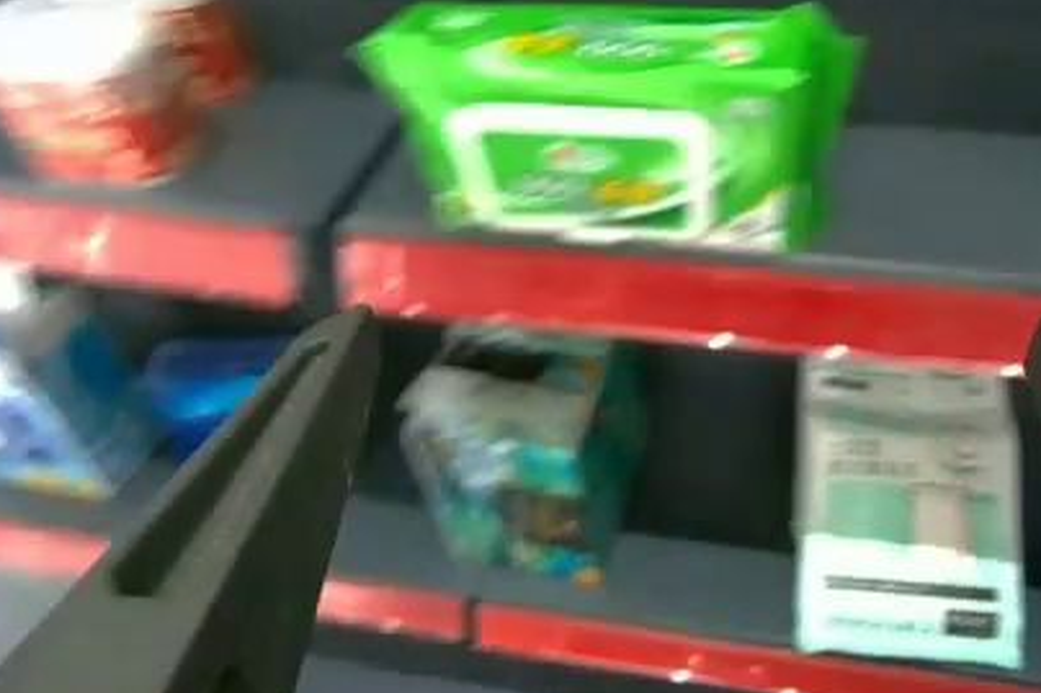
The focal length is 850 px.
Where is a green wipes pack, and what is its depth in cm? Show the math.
Position in the image: (606, 122)
Edge pixels: (410, 127), (838, 127)
Span in pixels = 838 − 410 = 428 px
Physical span ≈ 19.3 cm
Depth = focal length × physical span / span in pixels = 850 × 19.3 / 428 = 38.3 cm
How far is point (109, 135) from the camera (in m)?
0.432
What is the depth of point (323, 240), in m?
0.441
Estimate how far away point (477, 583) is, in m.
0.712
